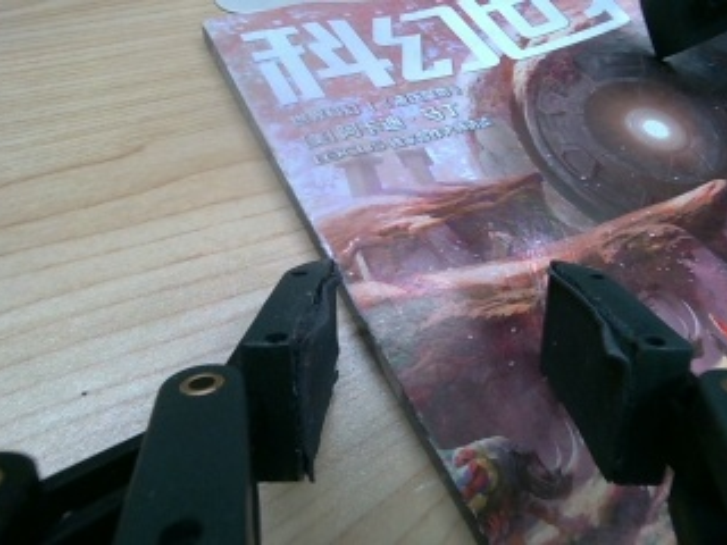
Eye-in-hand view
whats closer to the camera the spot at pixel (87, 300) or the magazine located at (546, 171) the spot at pixel (87, 300)
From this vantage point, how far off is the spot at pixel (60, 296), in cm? about 11.2 centimeters
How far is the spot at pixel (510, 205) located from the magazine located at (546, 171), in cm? about 2.0 centimeters
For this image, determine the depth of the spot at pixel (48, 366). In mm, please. about 102 millimeters
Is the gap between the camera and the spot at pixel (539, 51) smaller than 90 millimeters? no
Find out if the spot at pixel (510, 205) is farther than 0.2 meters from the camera no
